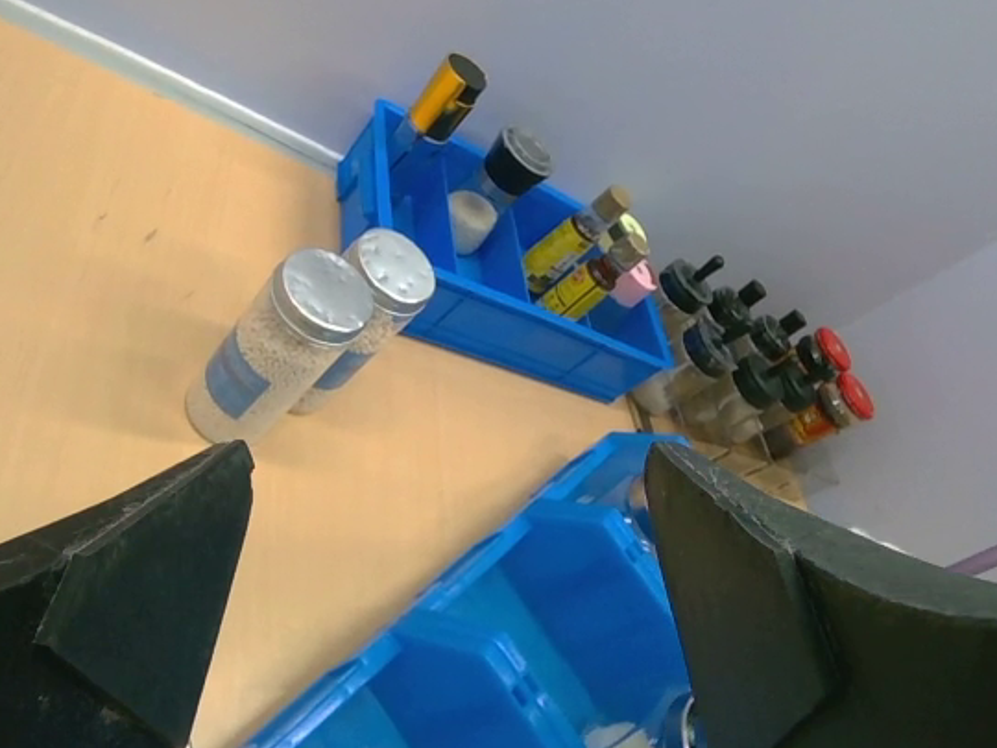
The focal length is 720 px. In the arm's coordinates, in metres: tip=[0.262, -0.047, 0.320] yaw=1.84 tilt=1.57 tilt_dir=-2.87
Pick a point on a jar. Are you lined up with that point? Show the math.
Jar: pixel (312, 309)
Spot straight below the gripper: (78, 742)
Error right in the image ≈ 0.024 m
Error up in the image ≈ 0.191 m
Image right, in the arm's axes = (cos(yaw), sin(yaw)) = (cos(1.84), sin(1.84)) = (-0.266, 0.964)
Image up, in the arm's axes = (-sin(yaw), cos(yaw)) = (-0.964, -0.266)
Move = error right × image right + error up × image up = 0.024 × (-0.266, 0.964) + 0.191 × (-0.964, -0.266) = (-0.191, -0.028) m
New position = tip + move = (0.262, -0.047) + (-0.191, -0.028) = (0.071, -0.075) m
Length of the move = √((-0.191)² + (-0.028)²) = 0.193 m
Lined up (within 0.02 m)? 0.193 ≥ 0.02, so no
